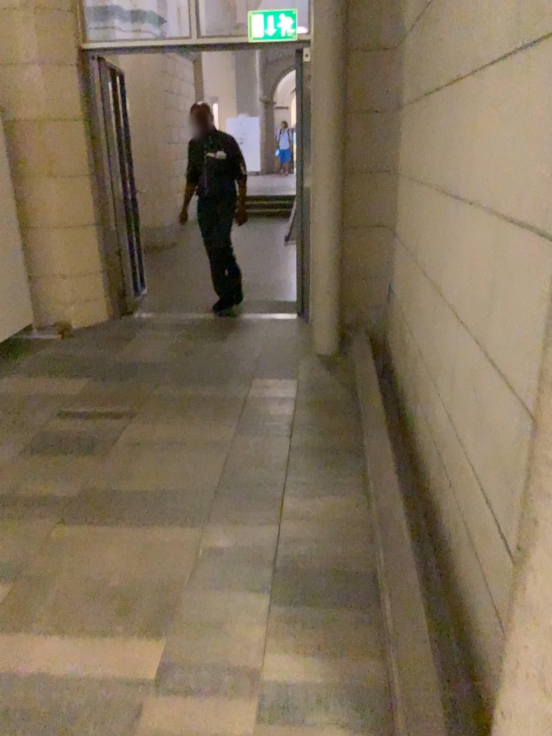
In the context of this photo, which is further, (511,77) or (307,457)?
(307,457)

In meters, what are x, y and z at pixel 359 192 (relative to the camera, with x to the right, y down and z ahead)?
(0.66, -1.30, 4.78)

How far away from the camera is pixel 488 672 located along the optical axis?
5.91 feet

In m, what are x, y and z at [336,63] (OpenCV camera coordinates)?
(0.39, -1.86, 3.86)

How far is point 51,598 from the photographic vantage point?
209 cm

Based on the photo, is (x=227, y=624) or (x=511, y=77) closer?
(x=511, y=77)

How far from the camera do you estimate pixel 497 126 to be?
1670 millimetres

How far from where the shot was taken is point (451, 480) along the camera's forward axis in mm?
2252

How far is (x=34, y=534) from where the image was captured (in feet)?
7.99

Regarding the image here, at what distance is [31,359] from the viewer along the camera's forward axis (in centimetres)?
443

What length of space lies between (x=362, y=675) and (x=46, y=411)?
2.50 metres

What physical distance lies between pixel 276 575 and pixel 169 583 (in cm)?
37

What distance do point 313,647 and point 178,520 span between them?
857 millimetres

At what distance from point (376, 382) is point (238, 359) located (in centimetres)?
105

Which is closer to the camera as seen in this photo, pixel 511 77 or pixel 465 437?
pixel 511 77

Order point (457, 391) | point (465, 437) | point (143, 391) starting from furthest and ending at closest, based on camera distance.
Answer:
point (143, 391) → point (457, 391) → point (465, 437)

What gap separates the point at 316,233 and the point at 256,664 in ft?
9.74

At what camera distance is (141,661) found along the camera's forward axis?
182cm

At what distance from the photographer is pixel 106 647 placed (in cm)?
188

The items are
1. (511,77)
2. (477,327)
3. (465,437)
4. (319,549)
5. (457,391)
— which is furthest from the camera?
(319,549)

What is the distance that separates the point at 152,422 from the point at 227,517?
1065mm

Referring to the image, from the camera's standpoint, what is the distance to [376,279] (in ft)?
15.3

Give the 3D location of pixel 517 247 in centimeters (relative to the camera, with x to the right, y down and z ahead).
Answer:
(58, -27, 148)
